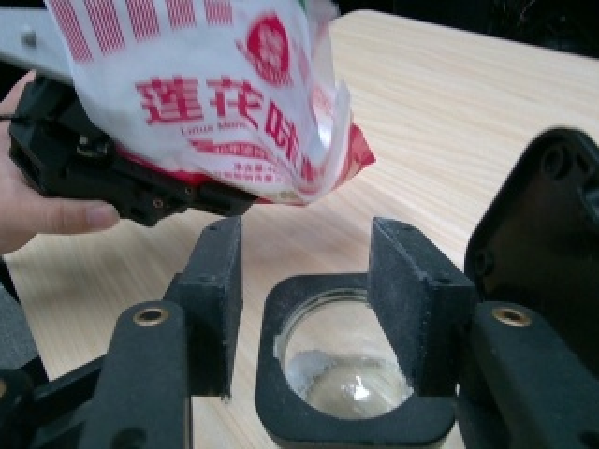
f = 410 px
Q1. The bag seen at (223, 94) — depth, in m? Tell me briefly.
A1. 0.165 m.

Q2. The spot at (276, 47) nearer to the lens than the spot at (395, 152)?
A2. yep

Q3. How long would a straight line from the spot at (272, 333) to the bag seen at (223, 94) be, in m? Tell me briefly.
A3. ~0.101 m

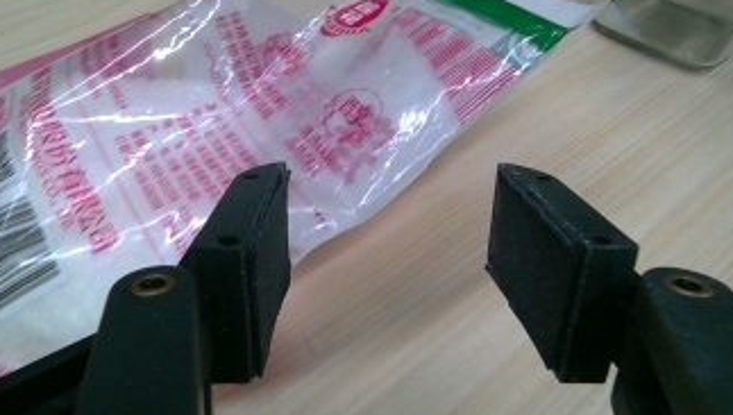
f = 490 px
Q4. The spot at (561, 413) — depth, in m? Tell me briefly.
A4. 0.149 m.

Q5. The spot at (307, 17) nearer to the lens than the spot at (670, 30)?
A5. yep

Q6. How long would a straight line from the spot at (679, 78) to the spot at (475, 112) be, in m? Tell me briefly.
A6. ~0.166 m

